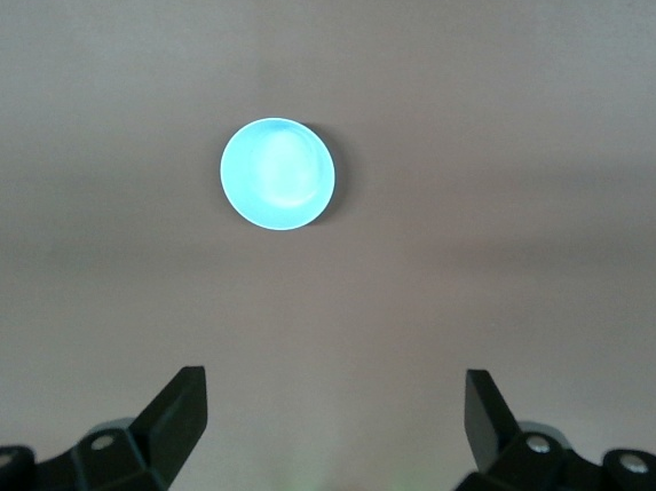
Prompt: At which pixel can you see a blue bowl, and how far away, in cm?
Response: <278, 174>, 51.0 centimeters

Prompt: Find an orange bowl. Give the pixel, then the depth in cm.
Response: I can't find the orange bowl in this picture.

